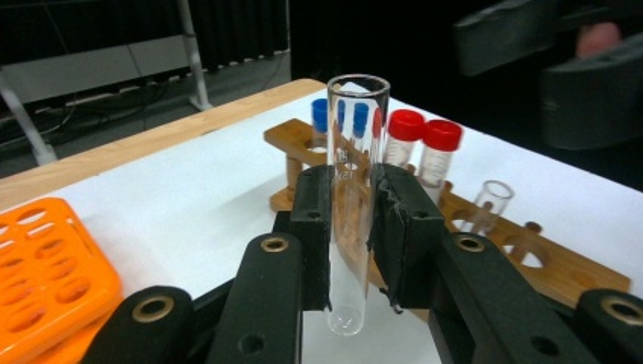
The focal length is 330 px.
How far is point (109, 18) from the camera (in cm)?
165.7
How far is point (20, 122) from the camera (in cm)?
129.2
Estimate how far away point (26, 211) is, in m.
0.239
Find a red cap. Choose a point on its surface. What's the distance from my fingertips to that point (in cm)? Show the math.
Where the fingertips would meet: pixel (349, 204), depth: about 11.4 cm
Red cap: pixel (443, 132), depth: about 17.7 cm
Forward = object depth - fingertip depth = 17.7 - 11.4 = 6.3 cm
Right of the fingertips: about 5.6 cm
Down from the fingertips: about -3.4 cm
Straight-line distance = sqrt(forward^2 + right^2 + down^2) = sqrt(6.3^2 + 5.6^2 + (-3.4)^2) = 9.1 cm
